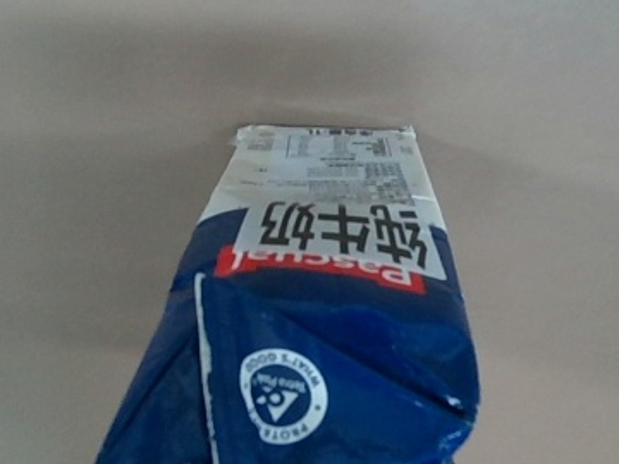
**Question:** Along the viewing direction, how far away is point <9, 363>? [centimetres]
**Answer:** 33.4cm or so.

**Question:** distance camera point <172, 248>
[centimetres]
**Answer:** I'd estimate 30.6cm.

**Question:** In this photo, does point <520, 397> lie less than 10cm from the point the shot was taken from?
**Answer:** no

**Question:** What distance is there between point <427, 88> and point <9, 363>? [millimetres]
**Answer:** roughly 239mm

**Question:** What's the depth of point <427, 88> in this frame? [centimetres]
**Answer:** That's 27.2cm.

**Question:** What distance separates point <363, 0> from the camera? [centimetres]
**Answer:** The camera is 26.3cm from point <363, 0>.

